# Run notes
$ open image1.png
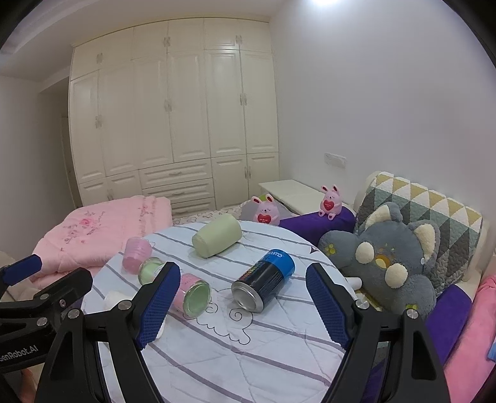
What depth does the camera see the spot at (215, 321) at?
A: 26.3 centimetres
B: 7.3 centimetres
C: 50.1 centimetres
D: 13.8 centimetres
A
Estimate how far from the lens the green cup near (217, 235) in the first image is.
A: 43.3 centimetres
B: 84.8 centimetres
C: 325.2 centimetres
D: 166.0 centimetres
A
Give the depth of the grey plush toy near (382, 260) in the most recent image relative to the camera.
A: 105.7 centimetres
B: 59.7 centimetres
B
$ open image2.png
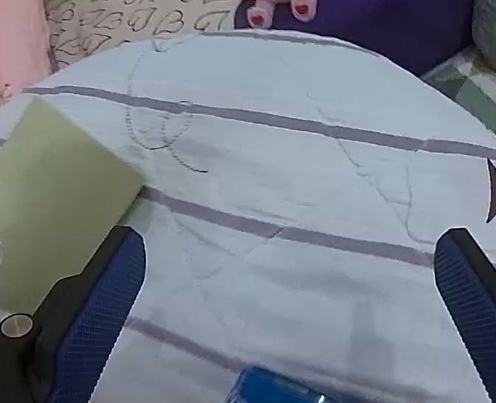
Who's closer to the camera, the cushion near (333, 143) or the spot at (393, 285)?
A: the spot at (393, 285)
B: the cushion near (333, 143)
A
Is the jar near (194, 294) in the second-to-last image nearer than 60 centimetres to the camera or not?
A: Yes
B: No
A
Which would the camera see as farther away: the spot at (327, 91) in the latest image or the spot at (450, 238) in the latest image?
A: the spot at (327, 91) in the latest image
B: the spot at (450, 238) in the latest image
A
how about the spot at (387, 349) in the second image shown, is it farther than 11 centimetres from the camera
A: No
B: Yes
B
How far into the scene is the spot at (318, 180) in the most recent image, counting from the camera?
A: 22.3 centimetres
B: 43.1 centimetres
A
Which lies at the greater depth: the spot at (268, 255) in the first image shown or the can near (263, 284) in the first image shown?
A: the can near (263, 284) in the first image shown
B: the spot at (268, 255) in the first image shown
B
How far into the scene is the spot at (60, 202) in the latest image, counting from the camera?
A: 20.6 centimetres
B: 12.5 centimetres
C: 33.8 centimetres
A
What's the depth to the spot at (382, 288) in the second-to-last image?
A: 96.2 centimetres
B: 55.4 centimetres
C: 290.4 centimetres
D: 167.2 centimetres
B
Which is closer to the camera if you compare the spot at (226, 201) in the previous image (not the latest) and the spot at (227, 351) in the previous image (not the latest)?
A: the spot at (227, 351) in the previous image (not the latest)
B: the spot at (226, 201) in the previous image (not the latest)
A
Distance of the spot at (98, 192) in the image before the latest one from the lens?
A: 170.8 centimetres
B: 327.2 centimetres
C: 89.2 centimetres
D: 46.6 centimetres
A
